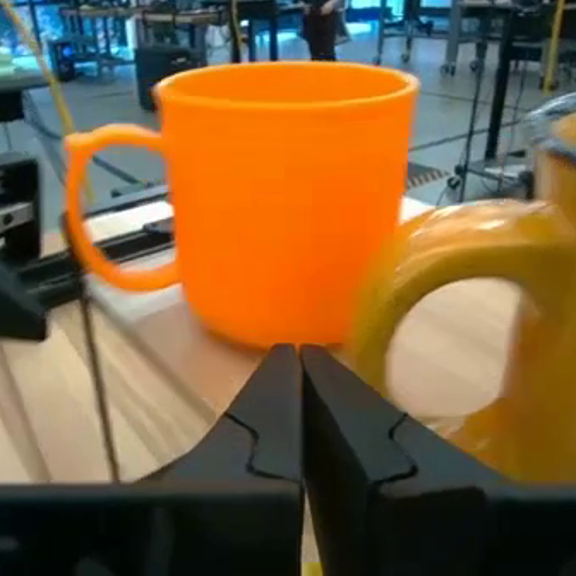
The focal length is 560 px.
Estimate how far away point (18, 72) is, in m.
0.838
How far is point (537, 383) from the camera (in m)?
0.119
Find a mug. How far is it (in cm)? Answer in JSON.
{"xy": [282, 139], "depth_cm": 15.9}
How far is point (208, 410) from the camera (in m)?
0.185
